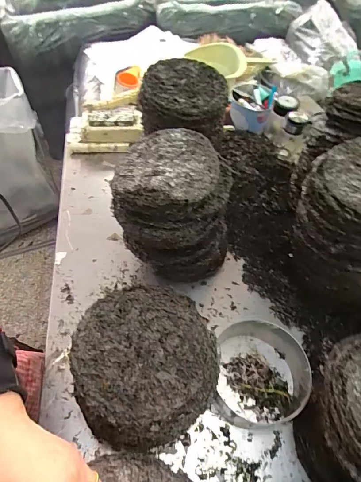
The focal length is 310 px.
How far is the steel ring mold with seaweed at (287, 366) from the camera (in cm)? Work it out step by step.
Endpoints: (261, 319), (261, 429)
Physical size ≈ 21.2 cm
Size in pixels = 429 − 319 = 110 px
Distance from the camera = focal length × physical size ÷ size in pixels = 310 × 21.2 ÷ 110 = 59.7 cm
